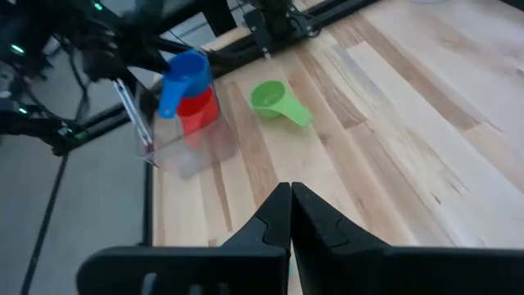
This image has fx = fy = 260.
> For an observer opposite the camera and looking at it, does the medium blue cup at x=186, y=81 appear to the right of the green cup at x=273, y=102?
Yes.
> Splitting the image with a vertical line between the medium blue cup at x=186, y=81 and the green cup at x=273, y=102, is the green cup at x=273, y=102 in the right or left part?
Right.
